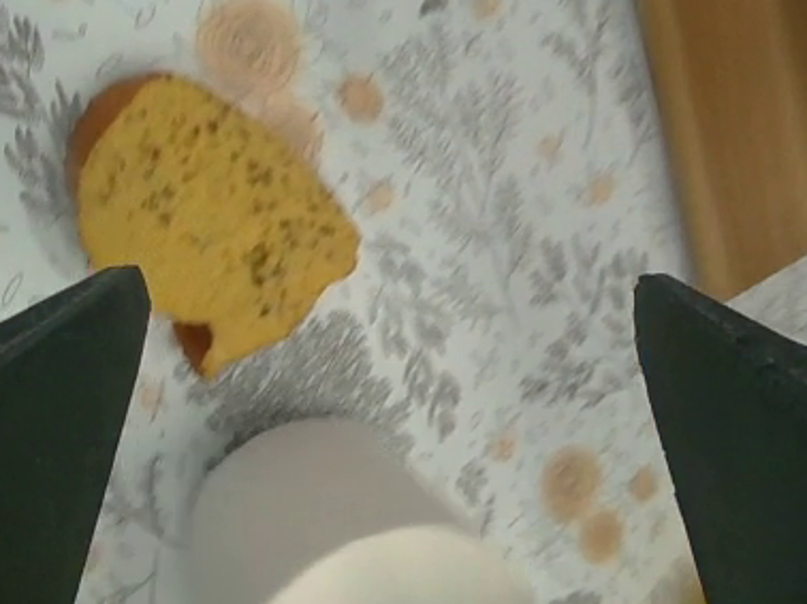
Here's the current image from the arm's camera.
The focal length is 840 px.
- side offset the plain white paper towel roll at pixel [329, 558]: Left 1.9 cm
